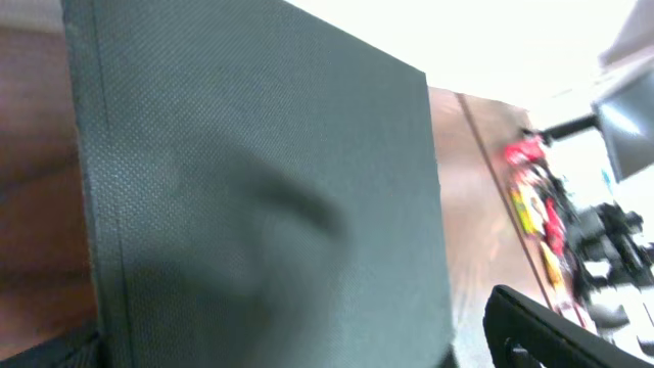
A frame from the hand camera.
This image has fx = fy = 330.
sensor-to-point <482, 18> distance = 549 mm
farther target (point <474, 211>, point <466, 279>) = Point <474, 211>
point <640, 219> range from camera = 1385 mm
point <567, 253> distance to camera = 1151 mm
point <500, 290> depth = 89 mm
point <544, 205> distance from point <567, 253> = 221 mm
d(point <640, 219>, point <474, 211>) = 1286 mm
point <466, 279> / point <482, 18> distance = 425 mm
